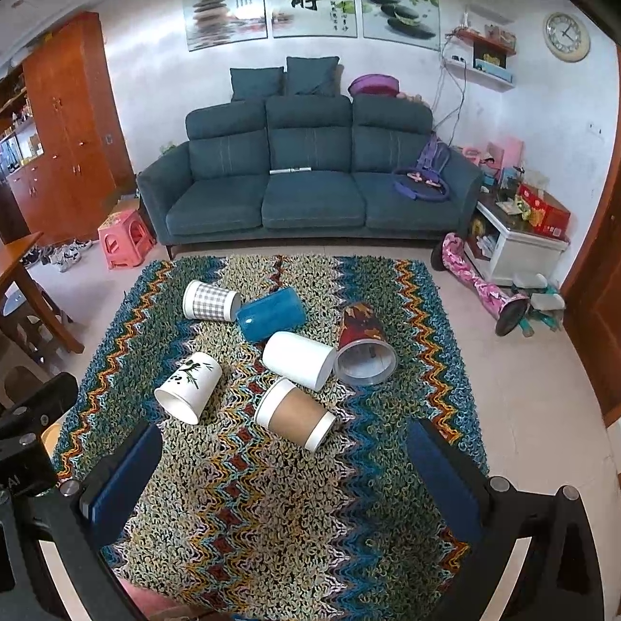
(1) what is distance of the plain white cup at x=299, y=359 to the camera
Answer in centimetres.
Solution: around 39 cm
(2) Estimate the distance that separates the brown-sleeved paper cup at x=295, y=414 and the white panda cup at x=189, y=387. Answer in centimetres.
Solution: around 14 cm
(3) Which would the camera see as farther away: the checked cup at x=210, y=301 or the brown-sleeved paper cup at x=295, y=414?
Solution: the checked cup
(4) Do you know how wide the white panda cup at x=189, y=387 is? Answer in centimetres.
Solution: around 6 cm
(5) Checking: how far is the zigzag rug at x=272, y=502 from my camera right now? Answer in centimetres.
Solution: around 31 cm
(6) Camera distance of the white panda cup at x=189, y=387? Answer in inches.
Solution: around 14 in
